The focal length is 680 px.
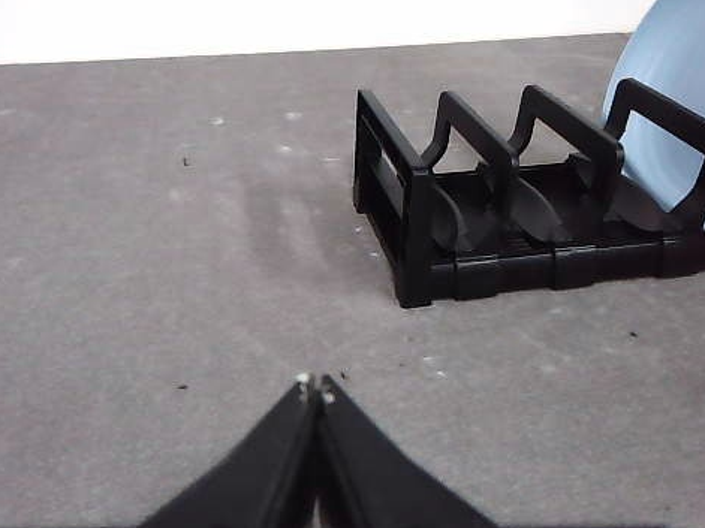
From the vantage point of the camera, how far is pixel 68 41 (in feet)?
2.38

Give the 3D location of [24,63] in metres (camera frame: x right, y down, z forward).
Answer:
(-0.355, -0.218, 0.722)

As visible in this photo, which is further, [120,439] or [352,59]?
[352,59]

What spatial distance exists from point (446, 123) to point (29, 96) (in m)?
0.42

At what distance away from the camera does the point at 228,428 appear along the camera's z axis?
28.5 centimetres

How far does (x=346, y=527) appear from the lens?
0.297ft

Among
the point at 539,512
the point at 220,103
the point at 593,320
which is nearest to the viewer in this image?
the point at 539,512

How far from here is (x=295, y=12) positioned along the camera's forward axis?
2.511 ft

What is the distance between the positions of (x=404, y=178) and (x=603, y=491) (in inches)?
6.37

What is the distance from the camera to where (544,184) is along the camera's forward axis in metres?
0.46

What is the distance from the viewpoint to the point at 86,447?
10.75 inches

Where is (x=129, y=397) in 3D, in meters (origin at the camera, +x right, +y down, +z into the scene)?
(-0.099, 0.059, 0.298)

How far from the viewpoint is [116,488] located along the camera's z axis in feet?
0.84

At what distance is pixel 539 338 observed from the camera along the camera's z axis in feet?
1.13

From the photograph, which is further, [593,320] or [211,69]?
[211,69]

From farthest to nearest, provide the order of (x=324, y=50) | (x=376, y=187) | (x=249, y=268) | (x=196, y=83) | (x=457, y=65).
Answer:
(x=324, y=50) > (x=457, y=65) > (x=196, y=83) > (x=376, y=187) > (x=249, y=268)

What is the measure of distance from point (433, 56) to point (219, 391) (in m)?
0.56

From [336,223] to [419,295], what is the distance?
0.325ft

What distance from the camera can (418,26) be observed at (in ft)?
2.64

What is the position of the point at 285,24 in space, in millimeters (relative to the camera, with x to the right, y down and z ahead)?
(-77, -272, 770)

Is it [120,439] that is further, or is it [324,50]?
[324,50]

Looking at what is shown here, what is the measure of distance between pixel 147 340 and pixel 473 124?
211 mm

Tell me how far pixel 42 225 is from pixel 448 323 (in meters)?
0.26
